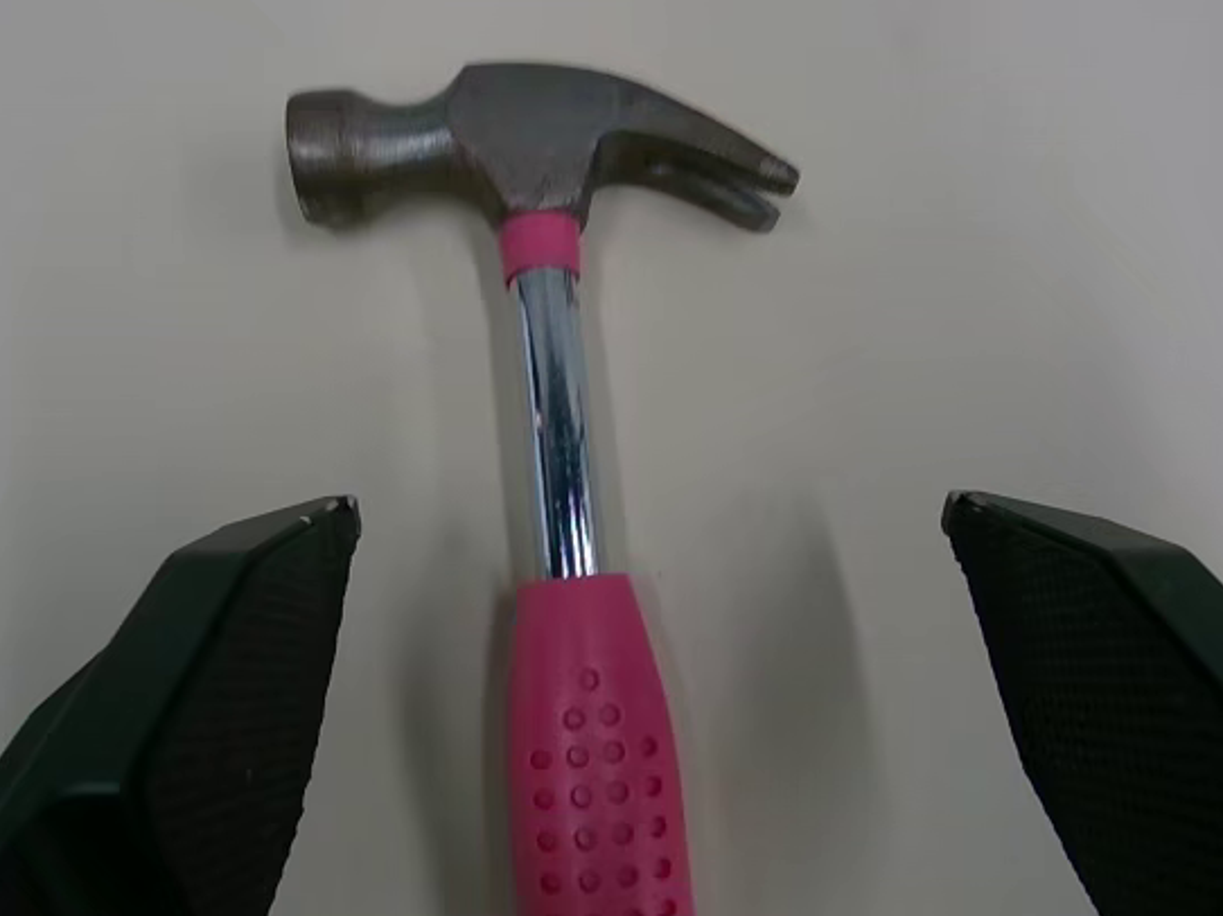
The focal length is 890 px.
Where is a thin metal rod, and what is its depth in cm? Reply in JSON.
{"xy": [547, 292], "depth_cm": 12.9}
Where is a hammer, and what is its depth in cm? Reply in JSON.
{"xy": [522, 141], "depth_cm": 13.0}
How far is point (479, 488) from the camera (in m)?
0.134
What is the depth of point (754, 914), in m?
0.119
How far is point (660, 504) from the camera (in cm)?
13.3
